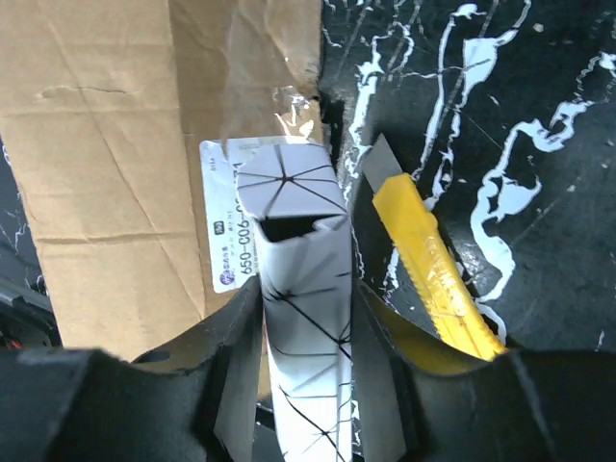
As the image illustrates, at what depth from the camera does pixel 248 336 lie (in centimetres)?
10.1

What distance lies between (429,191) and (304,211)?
9.2 cm

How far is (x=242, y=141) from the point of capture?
17.6 cm

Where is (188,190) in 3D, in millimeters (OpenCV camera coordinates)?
(-55, -20, 168)

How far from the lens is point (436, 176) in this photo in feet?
0.593

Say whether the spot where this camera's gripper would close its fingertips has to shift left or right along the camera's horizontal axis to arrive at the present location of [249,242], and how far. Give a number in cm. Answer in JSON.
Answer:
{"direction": "left", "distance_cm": 3.0}

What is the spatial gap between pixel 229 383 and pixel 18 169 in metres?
0.140

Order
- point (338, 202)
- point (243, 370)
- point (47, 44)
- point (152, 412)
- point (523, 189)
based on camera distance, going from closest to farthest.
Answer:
1. point (152, 412)
2. point (243, 370)
3. point (338, 202)
4. point (47, 44)
5. point (523, 189)

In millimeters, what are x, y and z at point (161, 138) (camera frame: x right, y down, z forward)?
(-64, -41, 158)

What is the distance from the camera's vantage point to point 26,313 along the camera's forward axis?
39.7 cm

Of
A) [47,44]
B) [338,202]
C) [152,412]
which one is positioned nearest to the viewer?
[152,412]

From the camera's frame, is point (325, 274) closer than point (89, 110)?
Yes

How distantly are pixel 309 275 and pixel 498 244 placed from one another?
0.108 metres

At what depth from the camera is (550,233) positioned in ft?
0.550

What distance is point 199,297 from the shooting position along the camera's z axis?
0.608 ft

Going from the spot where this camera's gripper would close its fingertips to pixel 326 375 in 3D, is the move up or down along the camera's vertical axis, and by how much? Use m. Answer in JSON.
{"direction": "down", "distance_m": 0.033}

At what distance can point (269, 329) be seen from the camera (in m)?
0.131

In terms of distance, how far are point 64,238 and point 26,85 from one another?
0.063 metres

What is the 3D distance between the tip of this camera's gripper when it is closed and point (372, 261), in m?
0.070

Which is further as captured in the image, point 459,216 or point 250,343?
point 459,216

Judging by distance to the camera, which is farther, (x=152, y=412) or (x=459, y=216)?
(x=459, y=216)

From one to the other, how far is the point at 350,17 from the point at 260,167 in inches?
3.79

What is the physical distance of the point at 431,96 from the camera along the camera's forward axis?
0.170 meters

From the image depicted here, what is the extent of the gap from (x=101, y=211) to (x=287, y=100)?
10.2 centimetres

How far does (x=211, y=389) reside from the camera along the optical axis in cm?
6.7

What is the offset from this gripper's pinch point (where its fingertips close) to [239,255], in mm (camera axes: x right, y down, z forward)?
(-35, -9, 40)

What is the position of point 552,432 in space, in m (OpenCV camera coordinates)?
(0.019, 0.016, 0.030)
